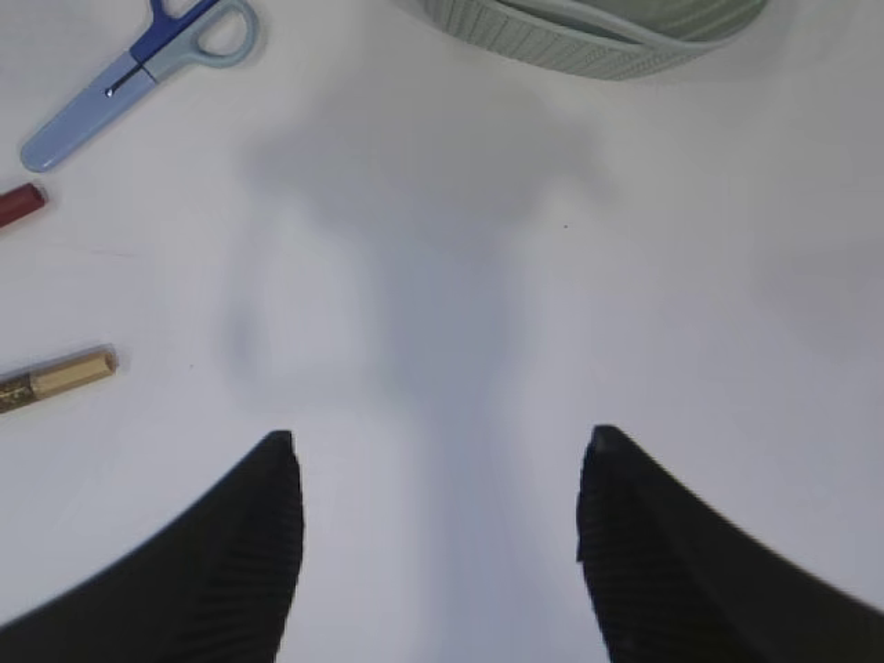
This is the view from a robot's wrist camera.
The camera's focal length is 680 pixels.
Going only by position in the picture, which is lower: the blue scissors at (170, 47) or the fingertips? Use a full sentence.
In the picture, the fingertips appear lower than the blue scissors at (170, 47).
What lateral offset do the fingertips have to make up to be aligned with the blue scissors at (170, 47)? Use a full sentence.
With respect to the gripper tips, the lateral displacement of the blue scissors at (170, 47) is 11.7 cm left.
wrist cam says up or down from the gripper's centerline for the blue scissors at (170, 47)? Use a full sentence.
For the fingers to point right at the blue scissors at (170, 47), the wrist-cam view says move up.
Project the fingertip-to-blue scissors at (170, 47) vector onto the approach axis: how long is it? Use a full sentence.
In the gripper's forward direction, the gap from the tips to the blue scissors at (170, 47) measures 23.4 cm.
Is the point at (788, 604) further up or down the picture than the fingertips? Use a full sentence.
The point at (788, 604) is further down in the picture.
